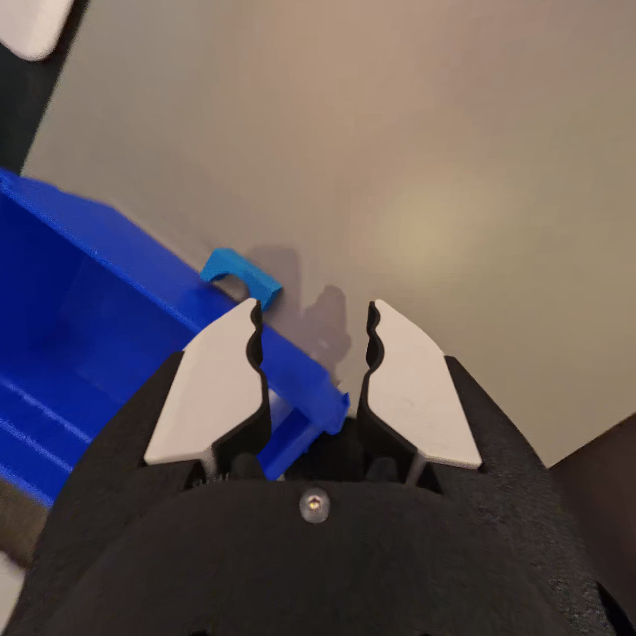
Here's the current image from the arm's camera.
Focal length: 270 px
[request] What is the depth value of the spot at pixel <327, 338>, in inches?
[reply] Approximately 10 in.
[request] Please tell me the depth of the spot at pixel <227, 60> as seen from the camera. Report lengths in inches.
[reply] Approximately 8 in.
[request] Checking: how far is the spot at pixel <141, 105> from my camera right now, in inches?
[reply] Approximately 9 in.
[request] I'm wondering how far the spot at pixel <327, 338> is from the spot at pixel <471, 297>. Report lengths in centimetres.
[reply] Approximately 13 cm.
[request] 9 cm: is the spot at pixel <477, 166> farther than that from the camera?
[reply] Yes.
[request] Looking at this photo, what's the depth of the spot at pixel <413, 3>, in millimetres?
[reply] Approximately 191 mm.
